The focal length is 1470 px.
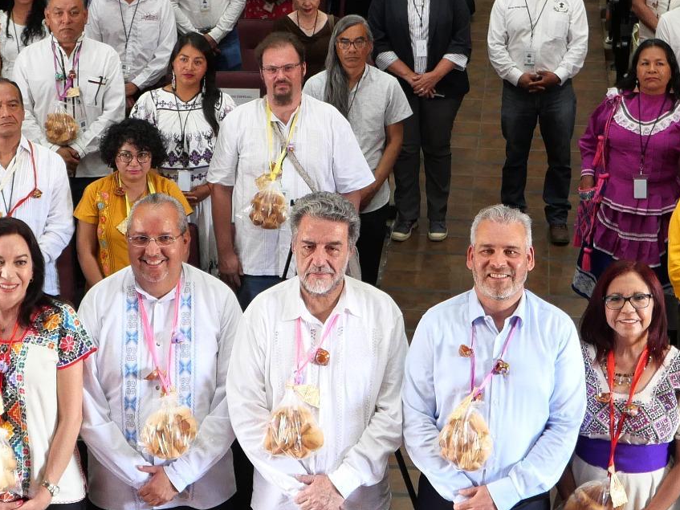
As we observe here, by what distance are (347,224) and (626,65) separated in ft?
18.2

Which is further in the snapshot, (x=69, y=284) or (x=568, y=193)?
(x=568, y=193)

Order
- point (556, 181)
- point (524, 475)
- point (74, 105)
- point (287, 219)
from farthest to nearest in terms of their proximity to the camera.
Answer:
1. point (556, 181)
2. point (74, 105)
3. point (287, 219)
4. point (524, 475)

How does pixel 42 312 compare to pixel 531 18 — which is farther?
pixel 531 18

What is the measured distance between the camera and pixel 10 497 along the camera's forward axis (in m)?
3.88

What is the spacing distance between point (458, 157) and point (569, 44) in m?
1.56

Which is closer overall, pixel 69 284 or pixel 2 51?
pixel 69 284

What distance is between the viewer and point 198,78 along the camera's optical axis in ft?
18.7

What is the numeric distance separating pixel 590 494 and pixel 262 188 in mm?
1999

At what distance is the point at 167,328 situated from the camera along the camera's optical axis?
4.11 m

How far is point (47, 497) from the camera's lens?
154 inches

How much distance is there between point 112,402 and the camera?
411 centimetres

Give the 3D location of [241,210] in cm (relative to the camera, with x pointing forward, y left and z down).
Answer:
(557, 37, -17)

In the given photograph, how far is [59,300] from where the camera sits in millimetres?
4107

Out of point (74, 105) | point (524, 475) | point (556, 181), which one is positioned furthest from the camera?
point (556, 181)

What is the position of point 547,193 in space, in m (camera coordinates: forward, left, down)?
(7.58, -1.07, -0.31)

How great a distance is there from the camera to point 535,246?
7.54 metres

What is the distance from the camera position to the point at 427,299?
22.8 feet

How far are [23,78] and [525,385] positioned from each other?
3252mm

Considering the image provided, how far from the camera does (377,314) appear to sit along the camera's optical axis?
4047mm

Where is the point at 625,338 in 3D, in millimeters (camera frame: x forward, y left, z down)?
(3892, -754, 221)

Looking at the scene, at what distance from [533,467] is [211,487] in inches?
36.0

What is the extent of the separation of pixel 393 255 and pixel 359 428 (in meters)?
3.43
